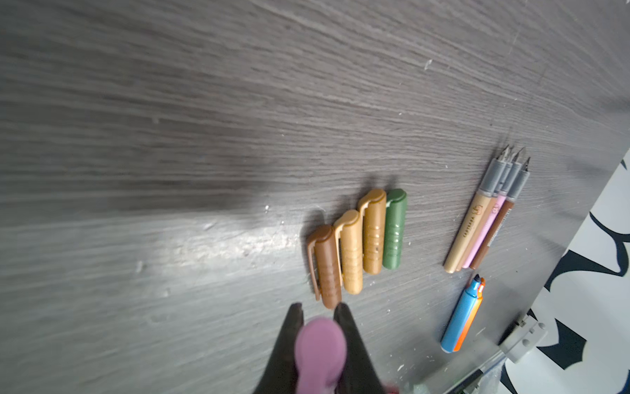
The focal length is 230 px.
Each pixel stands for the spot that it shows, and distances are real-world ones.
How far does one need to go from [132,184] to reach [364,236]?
11.9cm

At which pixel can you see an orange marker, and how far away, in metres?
(471, 319), 0.313 metres

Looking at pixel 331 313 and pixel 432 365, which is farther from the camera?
pixel 432 365

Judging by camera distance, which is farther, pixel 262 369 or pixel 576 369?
pixel 576 369

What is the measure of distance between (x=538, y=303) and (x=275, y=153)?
858 millimetres

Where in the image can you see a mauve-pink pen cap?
(319, 351)

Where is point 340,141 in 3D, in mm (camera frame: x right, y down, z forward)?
(13, -27, 119)

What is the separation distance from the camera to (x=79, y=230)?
83 mm

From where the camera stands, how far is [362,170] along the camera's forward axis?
5.29 inches

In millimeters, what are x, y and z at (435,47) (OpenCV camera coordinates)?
(65, -76, 123)

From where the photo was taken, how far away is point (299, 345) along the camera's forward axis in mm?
66

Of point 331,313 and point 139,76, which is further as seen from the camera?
point 331,313

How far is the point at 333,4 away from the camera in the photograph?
90mm

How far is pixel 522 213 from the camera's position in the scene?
298 millimetres

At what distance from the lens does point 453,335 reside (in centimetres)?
32.0

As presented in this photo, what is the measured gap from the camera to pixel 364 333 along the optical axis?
0.218 m

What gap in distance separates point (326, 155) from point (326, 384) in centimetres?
8.6

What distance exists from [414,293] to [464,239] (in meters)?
0.068

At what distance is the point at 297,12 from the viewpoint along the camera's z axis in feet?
0.281
